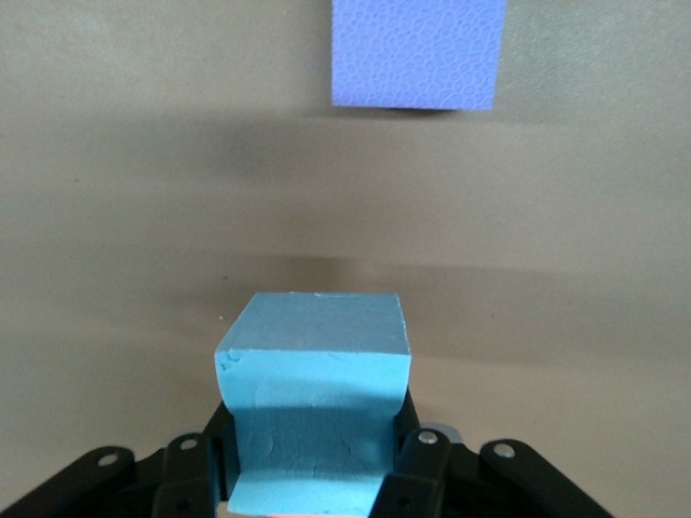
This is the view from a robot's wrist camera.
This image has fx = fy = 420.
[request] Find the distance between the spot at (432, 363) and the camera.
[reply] 10.3 inches
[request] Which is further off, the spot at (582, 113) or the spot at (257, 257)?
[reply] the spot at (257, 257)
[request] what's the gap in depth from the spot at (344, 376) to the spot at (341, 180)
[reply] 3.7 inches
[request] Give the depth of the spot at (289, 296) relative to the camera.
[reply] 6.8 inches
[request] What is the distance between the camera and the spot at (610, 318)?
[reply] 9.3 inches
